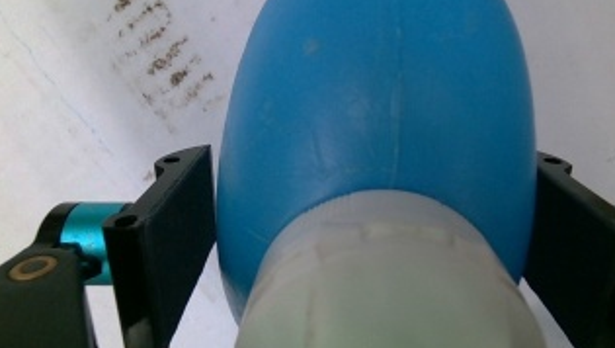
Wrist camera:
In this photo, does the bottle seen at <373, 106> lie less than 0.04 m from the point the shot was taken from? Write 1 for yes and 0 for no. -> 0
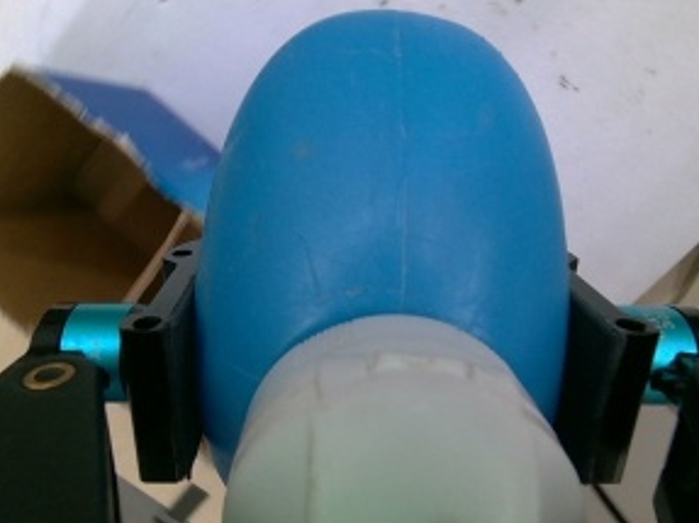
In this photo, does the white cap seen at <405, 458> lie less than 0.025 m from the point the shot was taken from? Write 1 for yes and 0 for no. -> 0
